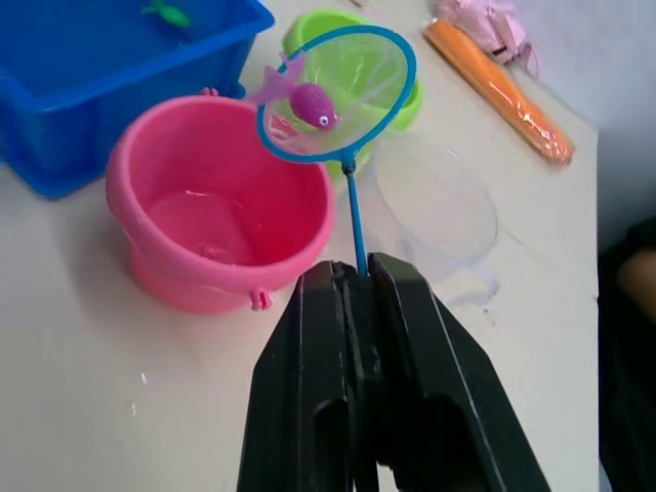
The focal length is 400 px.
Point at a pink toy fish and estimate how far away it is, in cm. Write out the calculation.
Location: (311, 103)
Endpoints: (264, 71), (331, 98)
Apparent span = sqrt((331 - 264)**2 + (98 - 71)**2) = 72 px
True span ~ 3.6 cm
Depth = focal length * true span / apparent span = 400 * 3.6 / 72 = 20.0 cm
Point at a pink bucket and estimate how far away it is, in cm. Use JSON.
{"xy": [227, 220], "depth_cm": 26.4}
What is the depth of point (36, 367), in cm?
19.7
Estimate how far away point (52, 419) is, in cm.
19.1
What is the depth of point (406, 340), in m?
0.061
